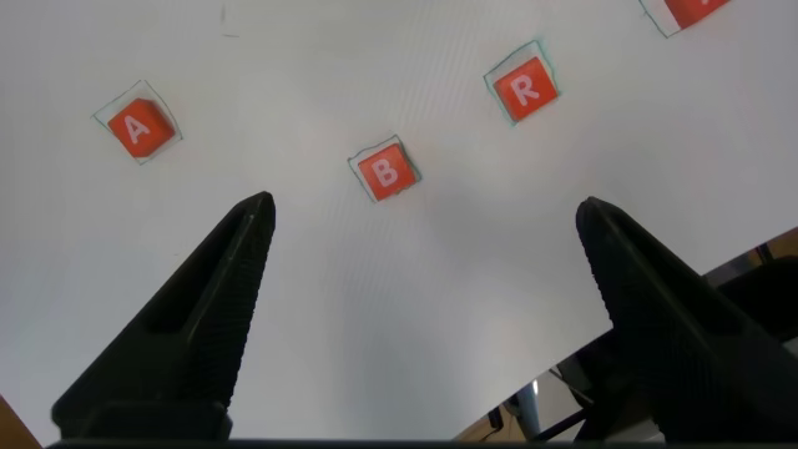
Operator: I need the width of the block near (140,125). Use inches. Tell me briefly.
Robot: The width of the block near (140,125) is 1.3 in.
